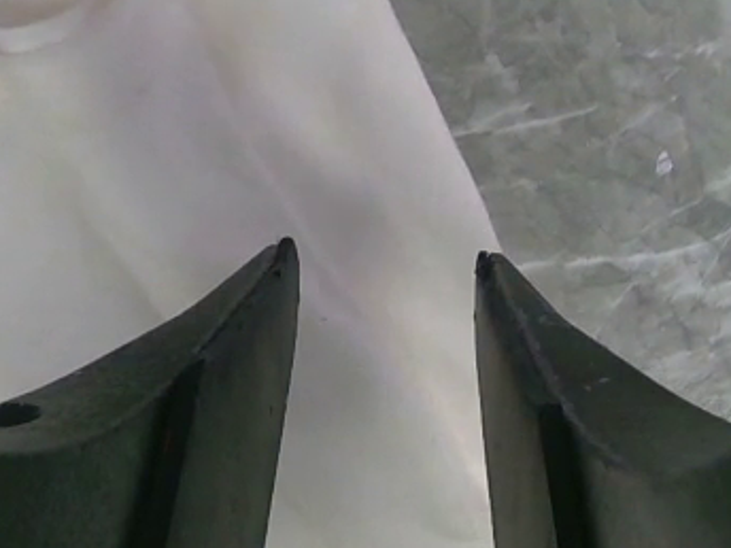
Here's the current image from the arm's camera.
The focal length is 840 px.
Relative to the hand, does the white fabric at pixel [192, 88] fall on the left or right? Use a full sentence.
The lateral correction needed for the white fabric at pixel [192, 88] is to the left.
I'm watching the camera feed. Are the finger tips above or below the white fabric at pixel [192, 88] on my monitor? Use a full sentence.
The finger tips appear below the white fabric at pixel [192, 88] in the picture.
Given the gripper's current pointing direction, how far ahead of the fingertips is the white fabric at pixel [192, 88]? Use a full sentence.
Only counting the approach direction, the white fabric at pixel [192, 88] is forward of the fingertip plane by 51 mm.
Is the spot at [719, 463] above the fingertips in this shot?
No.
